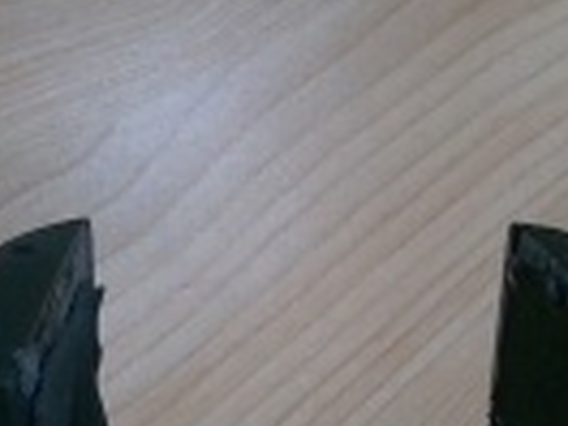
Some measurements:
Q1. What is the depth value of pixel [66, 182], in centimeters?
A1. approximately 17.9cm

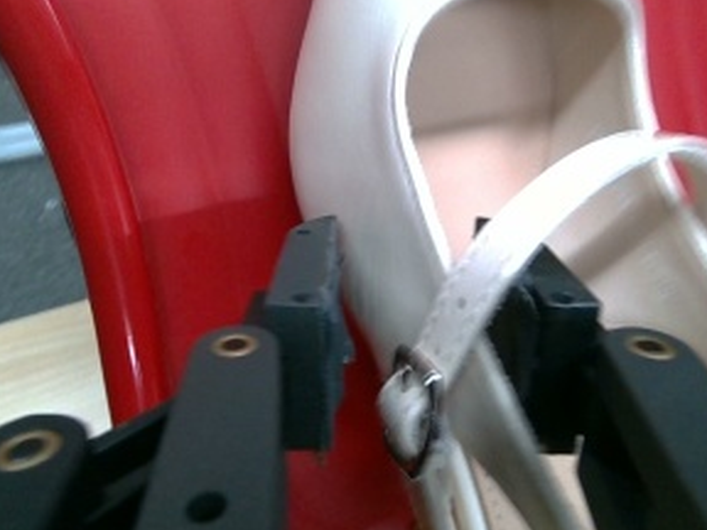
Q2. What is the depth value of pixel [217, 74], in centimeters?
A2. approximately 12.3cm

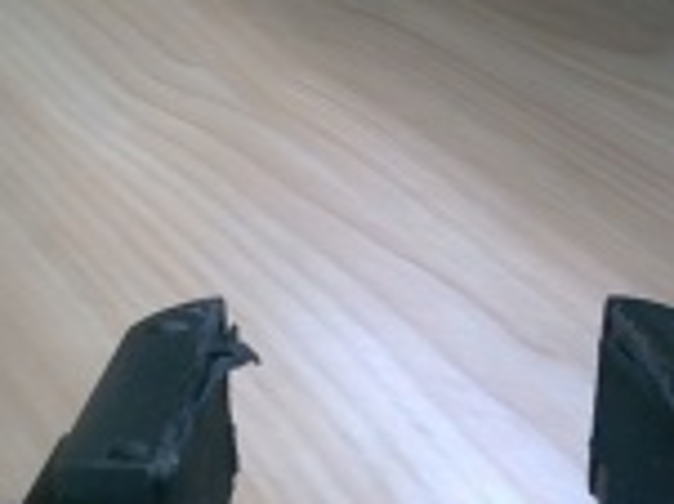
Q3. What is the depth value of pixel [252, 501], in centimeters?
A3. approximately 22.0cm

